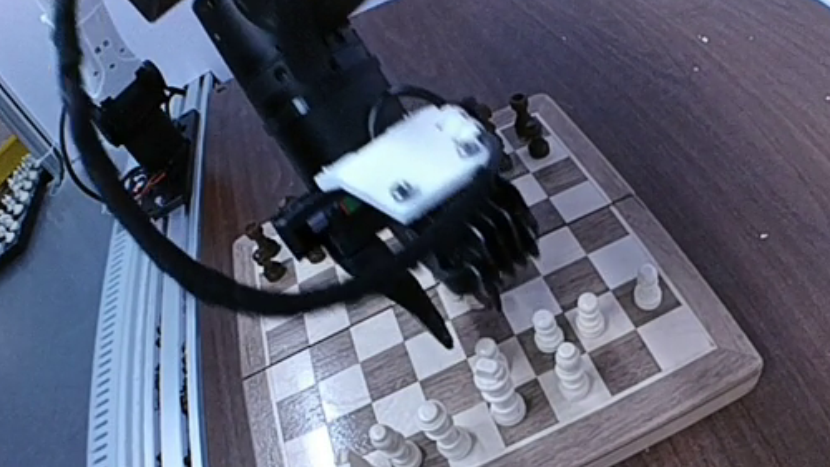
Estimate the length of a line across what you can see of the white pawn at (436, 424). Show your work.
Physical size: about 3.4 cm
Opposite edges: (421, 408), (465, 455)
Apparent size = sqrt((465 - 421)^2 + (455 - 408)^2) = 64 px
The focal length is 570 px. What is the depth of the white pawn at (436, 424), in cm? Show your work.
Distance from the camera = focal length * physical size / apparent size = 570 * 3.4 / 64 = 30.3 cm
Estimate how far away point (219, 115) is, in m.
0.630
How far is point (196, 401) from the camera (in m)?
0.388
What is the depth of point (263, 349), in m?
0.364
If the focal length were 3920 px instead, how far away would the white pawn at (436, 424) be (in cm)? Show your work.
Distance from the camera = focal length * physical size / apparent size = 3920 * 3.4 / 64 = 208.2 cm
